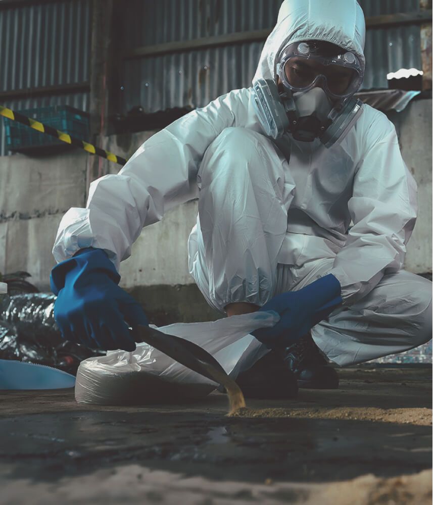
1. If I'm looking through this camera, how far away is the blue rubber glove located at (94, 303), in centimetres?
About 160.0 centimetres.
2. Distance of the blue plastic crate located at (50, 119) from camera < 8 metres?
Yes.
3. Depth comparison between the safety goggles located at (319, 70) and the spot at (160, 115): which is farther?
The spot at (160, 115).
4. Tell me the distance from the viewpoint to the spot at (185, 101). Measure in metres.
About 4.836 metres.
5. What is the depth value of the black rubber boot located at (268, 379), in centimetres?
About 180.7 centimetres.
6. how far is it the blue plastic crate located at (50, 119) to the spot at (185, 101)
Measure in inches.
About 27.5 inches.
